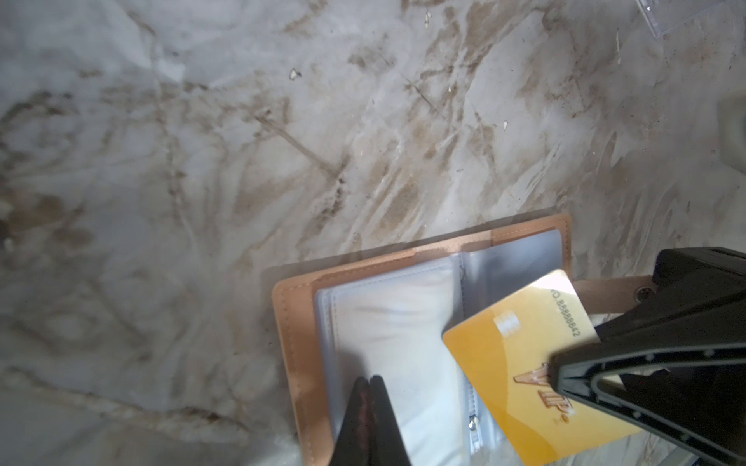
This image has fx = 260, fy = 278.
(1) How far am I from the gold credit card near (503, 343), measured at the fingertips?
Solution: 63 millimeters
